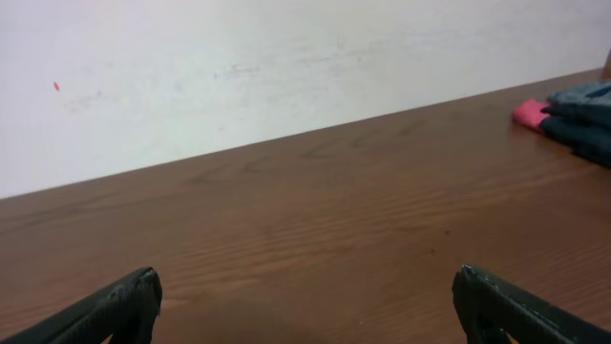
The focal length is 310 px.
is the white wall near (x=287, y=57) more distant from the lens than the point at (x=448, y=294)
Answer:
yes
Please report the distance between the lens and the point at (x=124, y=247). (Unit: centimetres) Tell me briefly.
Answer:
Roughly 38.4 centimetres from the viewpoint.
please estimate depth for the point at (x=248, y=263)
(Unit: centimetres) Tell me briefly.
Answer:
Roughly 34.2 centimetres.
